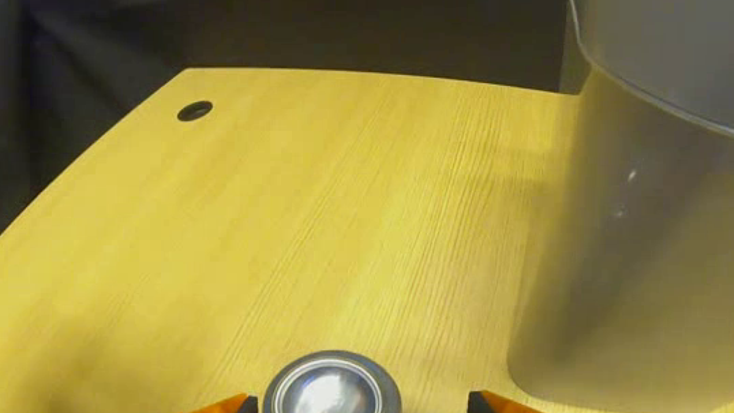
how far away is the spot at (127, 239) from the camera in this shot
~40.0 centimetres
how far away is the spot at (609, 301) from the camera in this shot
~15.6 centimetres
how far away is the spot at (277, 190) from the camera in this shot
~42.5 centimetres
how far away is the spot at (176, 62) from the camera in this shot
~61.2 centimetres
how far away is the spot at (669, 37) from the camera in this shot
~8.3 centimetres
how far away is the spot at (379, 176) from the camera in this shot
~42.0 centimetres
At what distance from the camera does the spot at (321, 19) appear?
~52.9 centimetres
